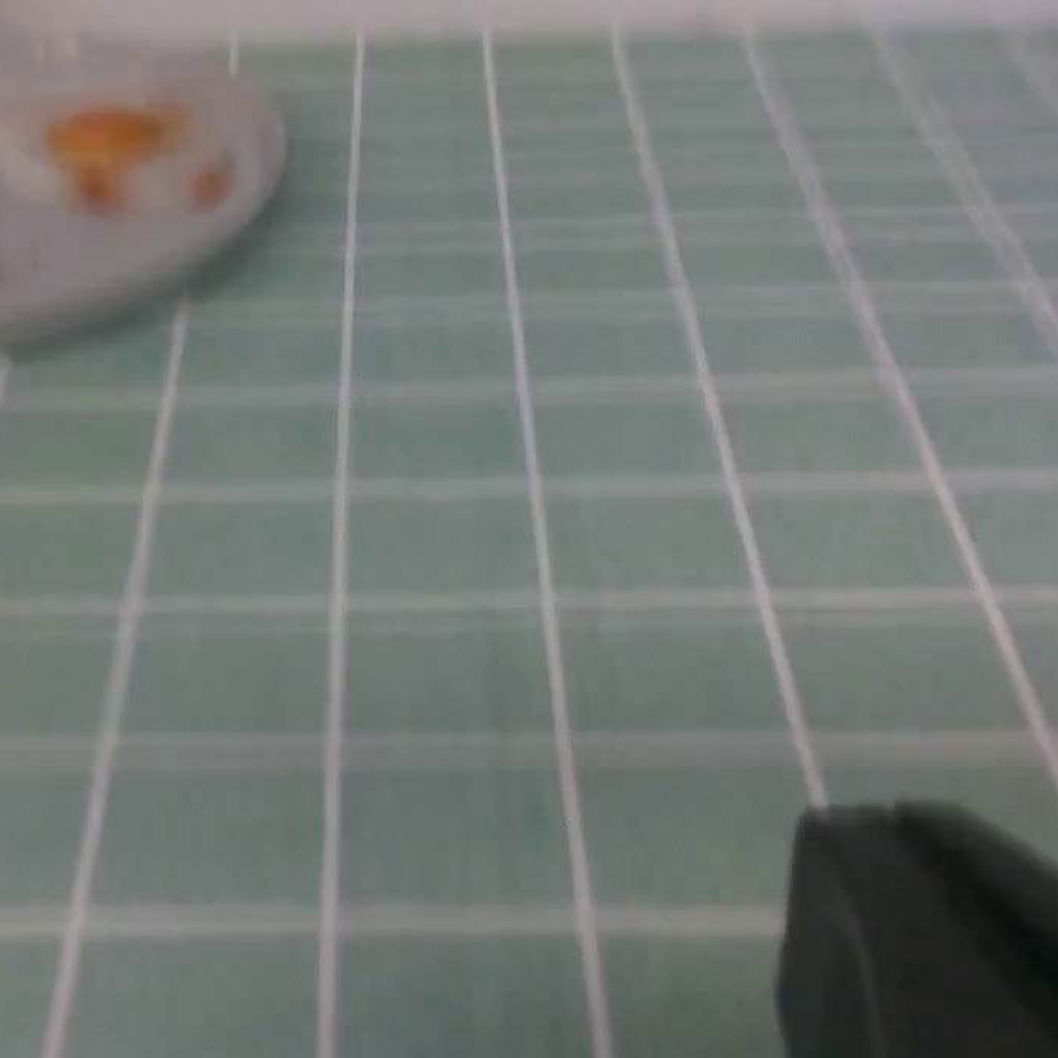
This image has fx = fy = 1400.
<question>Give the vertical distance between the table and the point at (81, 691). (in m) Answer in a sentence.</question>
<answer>Its height is 0.000 metres.</answer>
